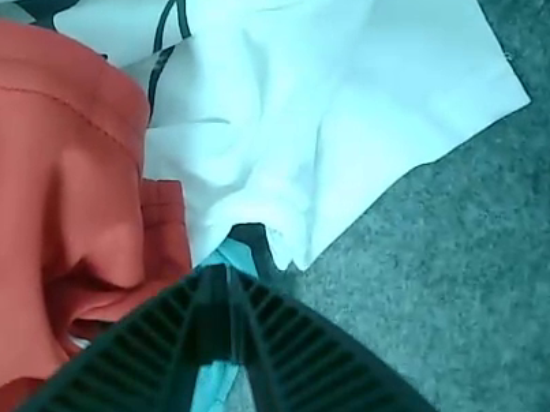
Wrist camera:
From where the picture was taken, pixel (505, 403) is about 9.2 in away.
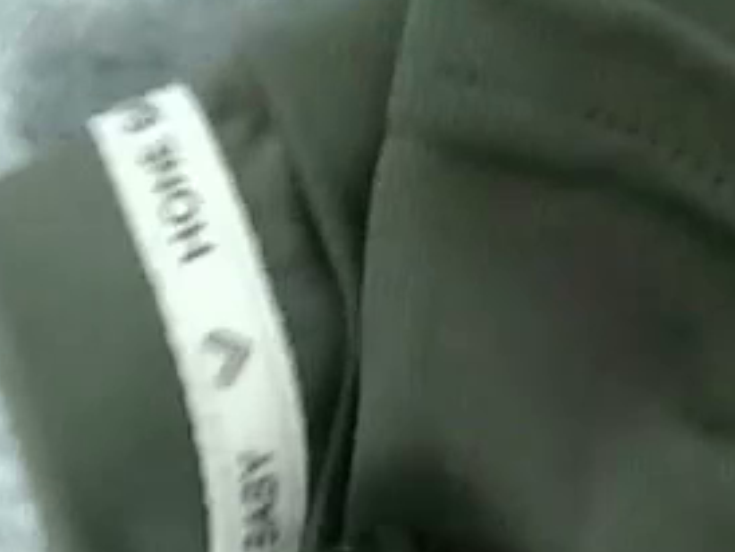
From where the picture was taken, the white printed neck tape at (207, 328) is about 4.6 in away.
